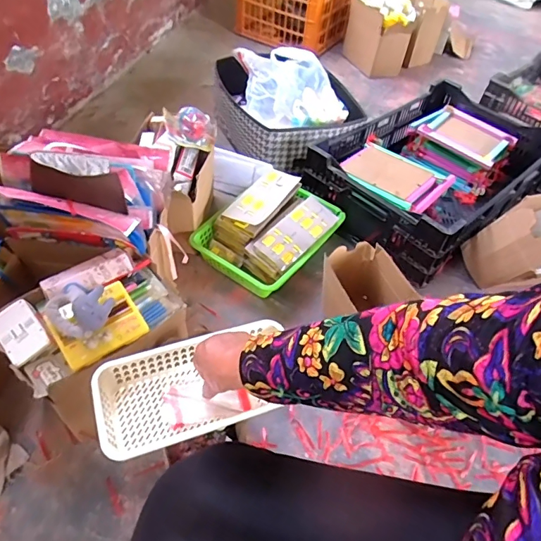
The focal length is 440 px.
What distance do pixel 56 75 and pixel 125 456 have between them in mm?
1226

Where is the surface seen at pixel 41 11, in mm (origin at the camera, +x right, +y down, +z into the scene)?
(-627, -710, 1203)

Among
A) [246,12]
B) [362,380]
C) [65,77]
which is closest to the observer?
[362,380]

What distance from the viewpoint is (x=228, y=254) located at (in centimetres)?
100.6

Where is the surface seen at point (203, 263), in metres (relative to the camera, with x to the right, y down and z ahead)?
(-0.158, -0.016, 1.031)

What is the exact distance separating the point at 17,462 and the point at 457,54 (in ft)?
7.535

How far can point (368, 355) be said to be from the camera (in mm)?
375

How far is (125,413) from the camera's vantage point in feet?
1.925

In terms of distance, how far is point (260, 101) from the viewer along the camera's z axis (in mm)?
1268

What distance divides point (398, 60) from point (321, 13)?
377mm

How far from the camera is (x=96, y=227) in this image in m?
0.686

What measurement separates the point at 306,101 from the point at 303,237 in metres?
0.474

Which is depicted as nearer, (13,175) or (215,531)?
(215,531)

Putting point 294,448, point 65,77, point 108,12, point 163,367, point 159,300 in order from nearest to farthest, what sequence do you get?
point 163,367, point 159,300, point 294,448, point 65,77, point 108,12

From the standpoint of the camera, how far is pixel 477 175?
124.1 centimetres

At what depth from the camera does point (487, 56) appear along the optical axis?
206.2cm

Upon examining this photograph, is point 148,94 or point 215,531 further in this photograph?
point 148,94

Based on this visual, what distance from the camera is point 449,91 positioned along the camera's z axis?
1.358 metres

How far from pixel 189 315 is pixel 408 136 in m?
0.860

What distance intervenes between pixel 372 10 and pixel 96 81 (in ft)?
3.506

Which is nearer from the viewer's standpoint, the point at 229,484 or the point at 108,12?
the point at 229,484

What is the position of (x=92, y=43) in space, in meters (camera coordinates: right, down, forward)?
(-0.586, -0.748, 1.445)

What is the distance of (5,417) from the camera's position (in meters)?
0.743
